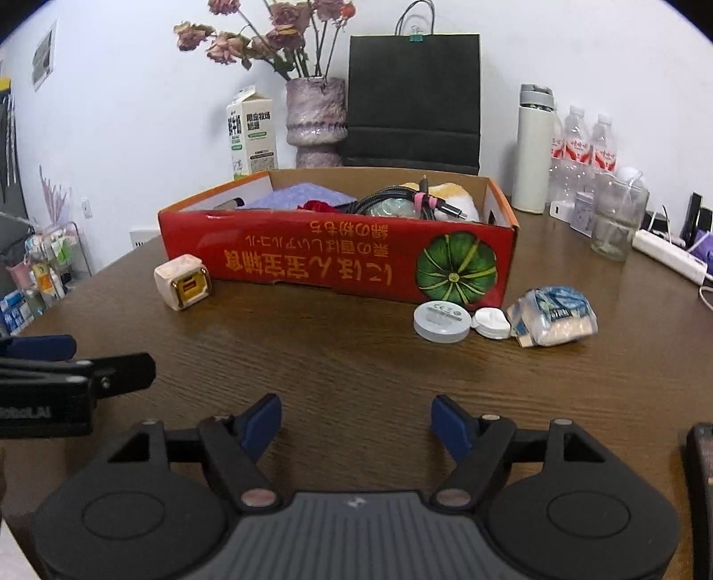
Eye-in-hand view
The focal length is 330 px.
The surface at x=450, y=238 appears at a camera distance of 0.212 metres.
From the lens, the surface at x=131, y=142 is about 0.839 metres away.
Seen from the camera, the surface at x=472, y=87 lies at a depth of 0.441 metres.
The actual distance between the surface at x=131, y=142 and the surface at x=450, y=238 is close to 1.217 metres.
